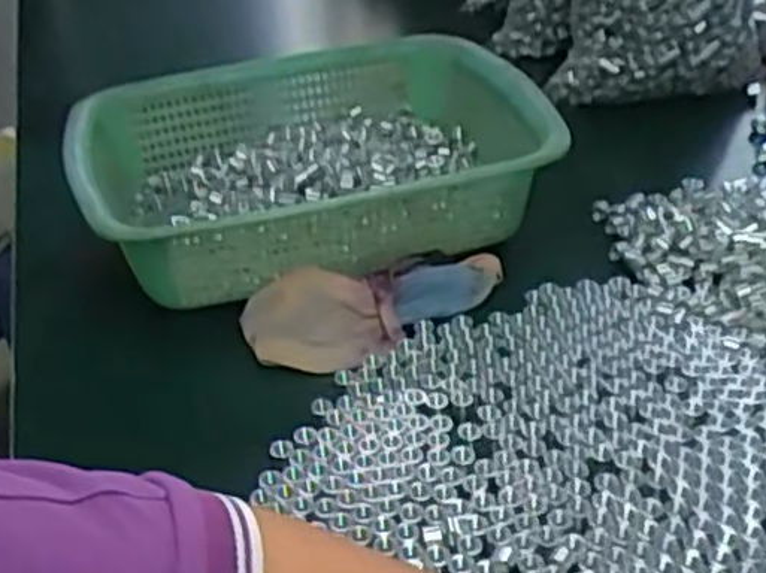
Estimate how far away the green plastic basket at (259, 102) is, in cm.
64.1
